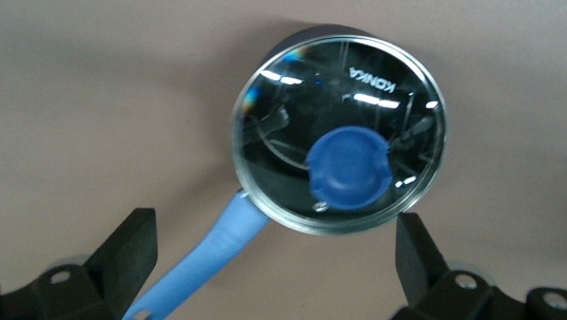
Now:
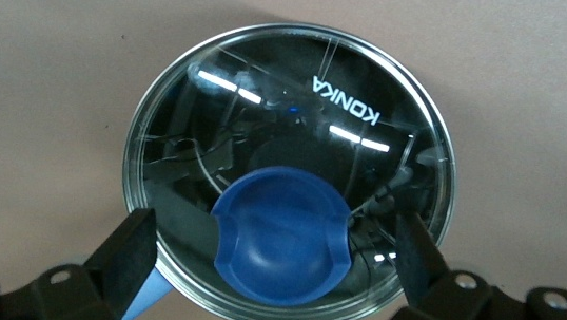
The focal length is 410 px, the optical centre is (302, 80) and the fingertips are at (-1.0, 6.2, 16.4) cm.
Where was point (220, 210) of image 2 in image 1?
[312, 158]
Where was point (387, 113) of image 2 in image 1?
[398, 82]
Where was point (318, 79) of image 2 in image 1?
[353, 69]
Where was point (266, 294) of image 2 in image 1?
[344, 203]
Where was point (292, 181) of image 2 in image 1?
[352, 133]
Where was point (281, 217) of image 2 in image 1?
[347, 157]
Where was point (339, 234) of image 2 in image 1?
[382, 161]
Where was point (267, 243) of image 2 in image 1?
[340, 173]
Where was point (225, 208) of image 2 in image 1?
[314, 156]
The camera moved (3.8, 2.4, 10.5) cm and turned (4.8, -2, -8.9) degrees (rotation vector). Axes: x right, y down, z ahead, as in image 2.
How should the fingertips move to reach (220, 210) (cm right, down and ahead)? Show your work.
Match in image 1: (312, 158)
Lens distortion: small
Without the rotation = (312, 158) rotated by (-4.8, 2, 8.9) degrees = (311, 196)
Shift in x = 311 − 220 = 91 px
Pixels from centre = 311 − 302 = 9 px
Depth = (focal length × move right − pixels from centre × move ahead) / shift = (410 × 3.8 − 9 × 10.5) / 91 = (1558 − 94.5) / 91 = 1463.5 / 91 = 16.1 cm
Right of the camera = (x − centre x) × depth / focal length = (220 − 302) × 16.1 / 410 = -3.2 cm
Down from the camera = (y − centre y) × depth / focal length = (210 − 80) × 16.1 / 410 = 5.1 cm
Offset = (right, down, depth) − fingertips = (-3.2, 5.1, 16.1) − (-1.0, 6.2, 16.4) = (-2.2, -1.1, -0.3) cm
Is that point where the fingertips would close? maybe
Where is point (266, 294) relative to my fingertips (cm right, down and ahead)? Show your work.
Match in image 1: (344, 203)
Lens distortion: small
Without the rotation = (344, 203) rotated by (-4.8, 2, 8.9) degrees = (337, 248)
Shift in x = 337 − 266 = 71 px
Pixels from centre = 337 − 302 = 35 px
Depth = (focal length × move right − pixels from centre × move ahead) / shift = (410 × 3.8 − 35 × 10.5) / 71 = (1558 − 367.5) / 71 = 1190.5 / 71 = 16.8 cm
Right of the camera = (x − centre x) × depth / focal length = (266 − 302) × 16.8 / 410 = -1.5 cm
Down from the camera = (y − centre y) × depth / focal length = (294 − 80) × 16.8 / 410 = 8.8 cm
Offset = (right, down, depth) − fingertips = (-1.5, 8.8, 16.8) − (-1.0, 6.2, 16.4) = (-0.5, 2.6, 0.4) cm
Is that point where the fingertips would close? no
